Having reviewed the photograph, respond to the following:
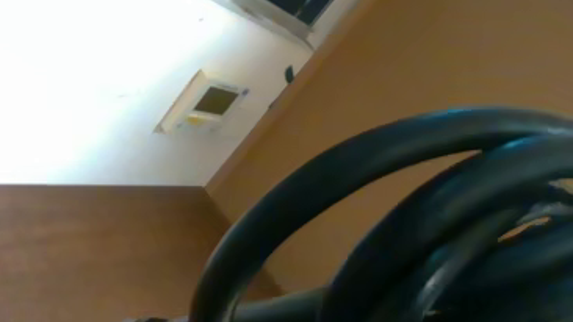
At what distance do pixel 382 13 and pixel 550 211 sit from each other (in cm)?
91.9

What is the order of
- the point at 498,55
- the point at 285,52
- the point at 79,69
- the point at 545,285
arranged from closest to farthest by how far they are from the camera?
the point at 545,285
the point at 79,69
the point at 498,55
the point at 285,52

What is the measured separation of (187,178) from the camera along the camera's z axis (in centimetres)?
104.2

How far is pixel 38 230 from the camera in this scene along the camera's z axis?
2.376 ft

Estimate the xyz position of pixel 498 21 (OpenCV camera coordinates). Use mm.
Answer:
(358, -237, 834)

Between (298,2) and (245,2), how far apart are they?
6.47 inches

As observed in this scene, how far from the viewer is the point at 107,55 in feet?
2.285

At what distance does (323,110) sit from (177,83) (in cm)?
29.9

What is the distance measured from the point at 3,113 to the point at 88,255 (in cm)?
21.7

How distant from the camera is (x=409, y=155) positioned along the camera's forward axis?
0.077m

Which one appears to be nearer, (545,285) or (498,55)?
(545,285)

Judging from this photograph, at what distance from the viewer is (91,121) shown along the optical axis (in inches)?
30.04

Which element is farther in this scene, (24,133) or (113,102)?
(113,102)

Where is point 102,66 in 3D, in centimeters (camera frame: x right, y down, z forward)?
(-23.7, -12.2, 70.4)

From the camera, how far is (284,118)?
1041 millimetres

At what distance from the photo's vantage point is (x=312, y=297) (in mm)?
92

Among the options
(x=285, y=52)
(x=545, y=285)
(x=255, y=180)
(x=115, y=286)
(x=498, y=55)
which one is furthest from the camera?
(x=255, y=180)

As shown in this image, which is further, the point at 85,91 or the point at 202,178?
the point at 202,178

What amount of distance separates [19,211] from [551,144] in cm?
76.9

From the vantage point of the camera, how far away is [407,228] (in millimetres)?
79

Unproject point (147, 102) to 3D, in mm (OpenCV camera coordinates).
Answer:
(-207, -88, 809)

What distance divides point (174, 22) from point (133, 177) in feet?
1.055

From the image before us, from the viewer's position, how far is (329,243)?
0.971 metres
